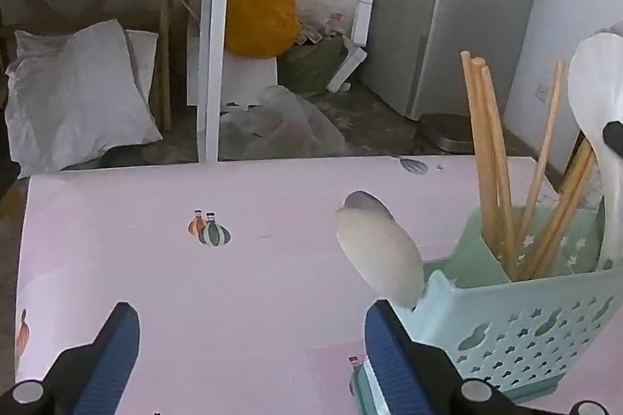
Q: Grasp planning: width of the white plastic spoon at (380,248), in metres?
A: Roughly 0.029 m.
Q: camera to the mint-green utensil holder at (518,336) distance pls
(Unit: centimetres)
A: 19.9 cm or so.
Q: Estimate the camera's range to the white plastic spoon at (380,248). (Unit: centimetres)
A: 18.3 cm or so.
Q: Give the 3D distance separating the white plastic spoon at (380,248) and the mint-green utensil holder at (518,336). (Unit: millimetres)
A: That's roughly 110 mm.
